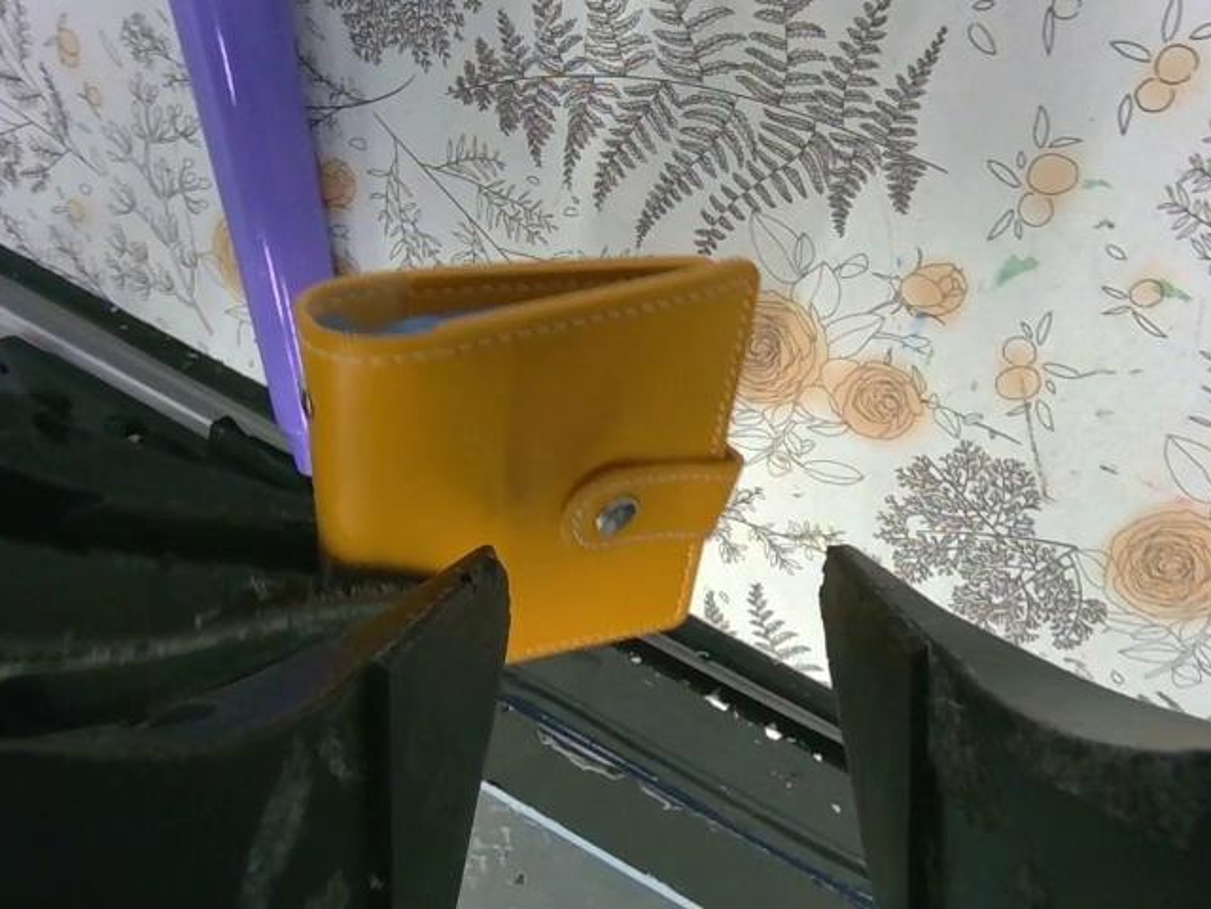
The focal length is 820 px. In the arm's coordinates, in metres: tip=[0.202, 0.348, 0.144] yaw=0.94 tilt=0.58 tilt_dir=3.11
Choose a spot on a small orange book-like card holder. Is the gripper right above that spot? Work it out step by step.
Small orange book-like card holder: pixel (517, 425)
Going straight down, the gripper lands at: (712, 498)
Gap right in the picture ≈ -0.023 m
Gap up in the picture ≈ 0.026 m
Picture right, in the arm's axes = (cos(yaw), sin(yaw)) = (cos(0.94), sin(0.94)) = (0.590, 0.808)
Picture up, in the arm's axes = (-sin(yaw), cos(yaw)) = (-0.808, 0.590)
Move = gap right * picture right + gap up * picture up = -0.023 * (0.590, 0.808) + 0.026 * (-0.808, 0.590) = (-0.035, -0.003) m
Goal = tip + move = (0.202, 0.348) + (-0.035, -0.003) = (0.167, 0.345) m
Distance to move = sqrt((-0.035)^2 + (-0.003)^2) = 0.035 m
Lined up (within 0.02 m)? 0.035 >= 0.02, so no
